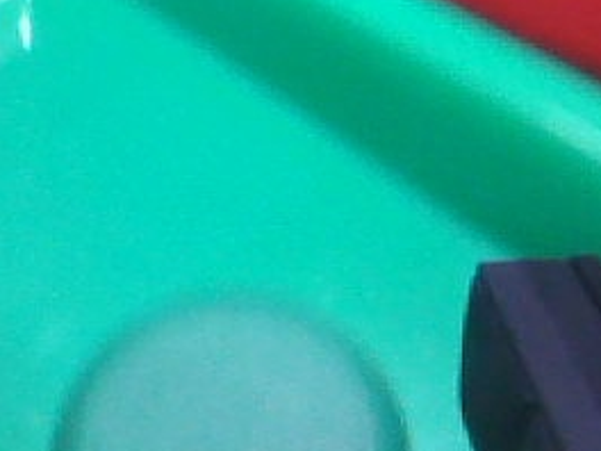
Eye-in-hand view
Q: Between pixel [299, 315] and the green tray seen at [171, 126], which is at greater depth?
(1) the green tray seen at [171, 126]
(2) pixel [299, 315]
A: (1)
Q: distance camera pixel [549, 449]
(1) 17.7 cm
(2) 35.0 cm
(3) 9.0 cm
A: (3)
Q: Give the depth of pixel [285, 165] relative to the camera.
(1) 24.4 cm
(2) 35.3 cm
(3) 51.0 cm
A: (1)
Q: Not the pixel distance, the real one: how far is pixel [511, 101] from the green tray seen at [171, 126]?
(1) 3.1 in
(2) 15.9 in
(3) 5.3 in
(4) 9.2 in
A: (1)
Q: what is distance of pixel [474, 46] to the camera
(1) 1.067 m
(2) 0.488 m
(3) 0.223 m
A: (3)
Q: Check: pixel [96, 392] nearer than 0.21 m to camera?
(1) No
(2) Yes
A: (2)
